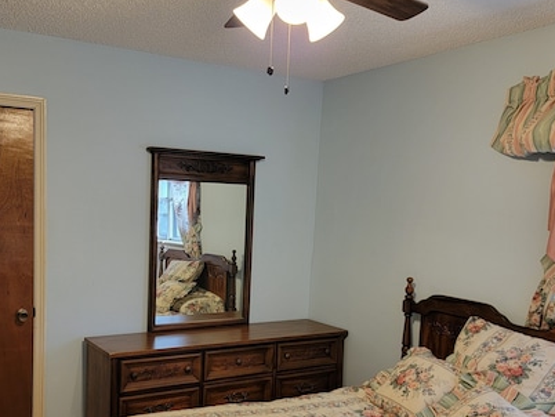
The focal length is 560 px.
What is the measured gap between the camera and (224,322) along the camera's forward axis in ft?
12.3

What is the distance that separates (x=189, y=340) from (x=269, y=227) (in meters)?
1.06

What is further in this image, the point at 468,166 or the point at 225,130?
the point at 225,130

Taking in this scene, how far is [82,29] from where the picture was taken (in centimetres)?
302

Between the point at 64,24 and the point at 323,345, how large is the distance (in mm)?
2485

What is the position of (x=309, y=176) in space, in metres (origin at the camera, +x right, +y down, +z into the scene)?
(0.23, -0.23, 4.18)

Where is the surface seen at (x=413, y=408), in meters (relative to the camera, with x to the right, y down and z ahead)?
(0.61, 0.90, 2.51)

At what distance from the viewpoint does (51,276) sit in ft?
10.4

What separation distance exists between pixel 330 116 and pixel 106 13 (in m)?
1.84

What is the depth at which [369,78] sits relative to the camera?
150 inches

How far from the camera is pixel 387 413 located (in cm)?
261

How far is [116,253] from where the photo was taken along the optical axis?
11.1ft

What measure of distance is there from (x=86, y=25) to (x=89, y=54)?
0.34 meters

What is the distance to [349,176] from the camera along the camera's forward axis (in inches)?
155

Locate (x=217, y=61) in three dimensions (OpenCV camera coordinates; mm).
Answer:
(-386, -926, 3642)

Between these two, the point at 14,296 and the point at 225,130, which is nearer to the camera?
the point at 14,296

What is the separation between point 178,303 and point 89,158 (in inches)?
42.4

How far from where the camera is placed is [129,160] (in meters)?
3.41

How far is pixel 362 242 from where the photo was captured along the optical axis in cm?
379

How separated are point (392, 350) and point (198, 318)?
1262 millimetres

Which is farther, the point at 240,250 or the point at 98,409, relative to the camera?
the point at 240,250
